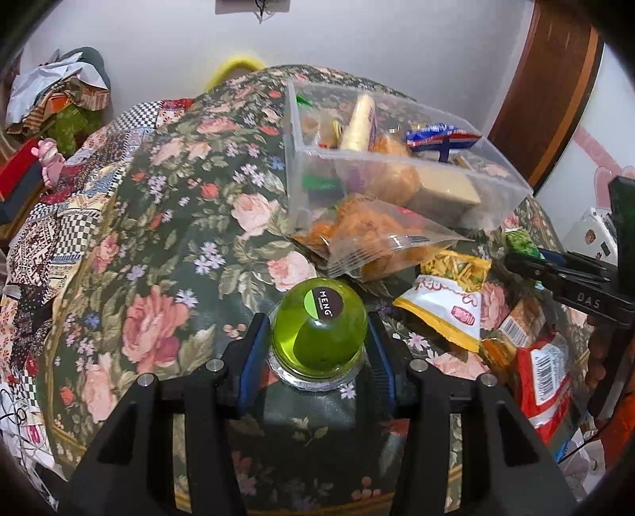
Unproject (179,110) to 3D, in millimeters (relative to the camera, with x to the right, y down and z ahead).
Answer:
(-522, -547, 684)

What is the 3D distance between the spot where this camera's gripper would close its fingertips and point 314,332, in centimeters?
3.5

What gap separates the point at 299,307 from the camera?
10.0cm

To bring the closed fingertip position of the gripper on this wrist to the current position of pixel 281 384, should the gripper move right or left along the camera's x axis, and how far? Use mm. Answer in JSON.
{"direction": "left", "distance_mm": 20}

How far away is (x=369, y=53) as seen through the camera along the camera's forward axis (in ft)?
3.701

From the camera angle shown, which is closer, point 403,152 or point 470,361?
point 470,361

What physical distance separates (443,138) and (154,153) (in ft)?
1.184

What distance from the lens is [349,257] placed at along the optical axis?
0.424ft

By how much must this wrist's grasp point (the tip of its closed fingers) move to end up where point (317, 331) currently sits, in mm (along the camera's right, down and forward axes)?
(0, -4, -35)

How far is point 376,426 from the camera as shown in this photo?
0.108 meters

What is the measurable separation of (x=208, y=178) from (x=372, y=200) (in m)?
0.160

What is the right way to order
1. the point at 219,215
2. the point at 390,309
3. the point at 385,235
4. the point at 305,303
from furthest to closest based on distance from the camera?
the point at 219,215 → the point at 390,309 → the point at 385,235 → the point at 305,303

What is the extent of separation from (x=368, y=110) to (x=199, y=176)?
17.5 centimetres

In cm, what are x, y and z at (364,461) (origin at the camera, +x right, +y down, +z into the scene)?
(2.5, 10.9, 9.4)

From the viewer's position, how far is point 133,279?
152mm

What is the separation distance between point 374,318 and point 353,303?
1.3 centimetres

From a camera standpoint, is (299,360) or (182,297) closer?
(299,360)

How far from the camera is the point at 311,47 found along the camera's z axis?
1053mm

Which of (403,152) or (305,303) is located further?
(403,152)

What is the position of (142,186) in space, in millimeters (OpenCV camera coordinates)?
(-206, -82, 223)

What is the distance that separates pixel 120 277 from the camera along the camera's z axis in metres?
0.168

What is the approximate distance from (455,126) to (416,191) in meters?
0.200

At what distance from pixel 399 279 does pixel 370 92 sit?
21.5 cm

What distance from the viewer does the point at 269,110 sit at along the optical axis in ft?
1.204

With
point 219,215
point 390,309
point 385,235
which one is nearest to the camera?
point 385,235

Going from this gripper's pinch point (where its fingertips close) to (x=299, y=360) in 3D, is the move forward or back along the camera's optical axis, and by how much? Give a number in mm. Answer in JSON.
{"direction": "back", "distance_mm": 29}

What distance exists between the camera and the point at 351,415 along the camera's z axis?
113mm
